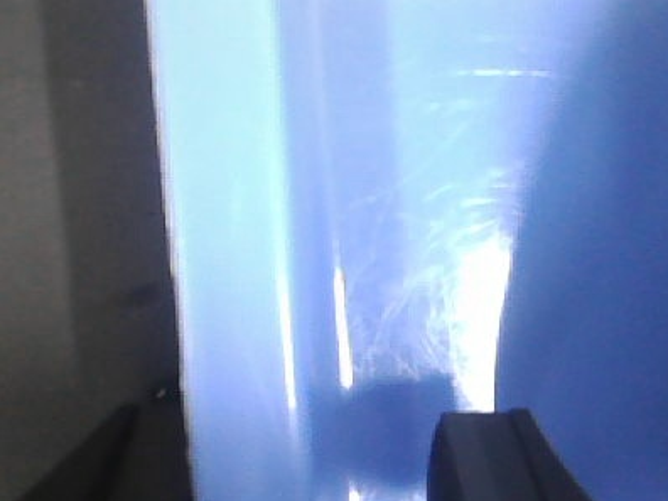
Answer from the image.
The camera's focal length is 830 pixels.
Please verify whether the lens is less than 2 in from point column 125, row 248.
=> no
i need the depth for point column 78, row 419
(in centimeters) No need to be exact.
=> Close to 14 cm.
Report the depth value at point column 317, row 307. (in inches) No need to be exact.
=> Roughly 5 in.
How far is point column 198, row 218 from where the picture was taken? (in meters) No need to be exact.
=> Maybe 0.09 m.
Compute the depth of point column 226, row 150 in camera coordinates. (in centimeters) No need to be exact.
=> Estimated at 10 cm.
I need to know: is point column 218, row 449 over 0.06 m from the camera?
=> yes
